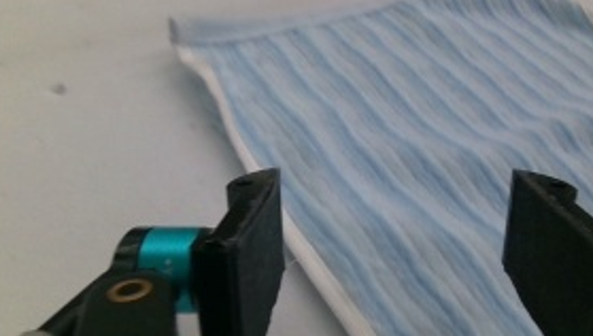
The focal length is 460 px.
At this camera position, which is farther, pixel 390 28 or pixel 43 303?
pixel 390 28

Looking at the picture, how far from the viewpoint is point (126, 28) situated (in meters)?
0.239

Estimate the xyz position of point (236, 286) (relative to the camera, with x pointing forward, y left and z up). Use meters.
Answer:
(0.073, 0.009, -0.018)

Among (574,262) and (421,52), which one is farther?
(421,52)

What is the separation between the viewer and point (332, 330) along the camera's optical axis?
0.465 feet

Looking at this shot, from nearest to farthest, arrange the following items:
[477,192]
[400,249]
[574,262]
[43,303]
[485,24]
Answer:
[574,262]
[43,303]
[400,249]
[477,192]
[485,24]

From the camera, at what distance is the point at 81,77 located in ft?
0.695

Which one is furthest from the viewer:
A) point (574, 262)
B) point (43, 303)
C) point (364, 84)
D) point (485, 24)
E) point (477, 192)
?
point (485, 24)

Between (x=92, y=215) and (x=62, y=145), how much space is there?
0.037 metres

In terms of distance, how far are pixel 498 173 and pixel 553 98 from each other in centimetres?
7.7

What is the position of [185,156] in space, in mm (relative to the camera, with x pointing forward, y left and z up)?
(186, 42, 4)

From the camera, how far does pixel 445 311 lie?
0.486 ft

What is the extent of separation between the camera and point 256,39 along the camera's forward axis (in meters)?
0.244

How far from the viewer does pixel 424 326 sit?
0.474 feet

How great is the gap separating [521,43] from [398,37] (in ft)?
0.264

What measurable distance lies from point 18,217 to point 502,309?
165 millimetres

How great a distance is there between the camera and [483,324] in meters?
0.146

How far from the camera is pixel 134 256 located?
0.080 m

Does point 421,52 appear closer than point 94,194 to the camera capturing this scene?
No

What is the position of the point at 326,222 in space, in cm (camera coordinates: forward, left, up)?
(16.9, -1.1, -2.0)

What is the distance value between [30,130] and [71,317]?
0.141m

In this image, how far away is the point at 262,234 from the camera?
0.085 meters

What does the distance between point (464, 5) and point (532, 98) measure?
0.306 ft
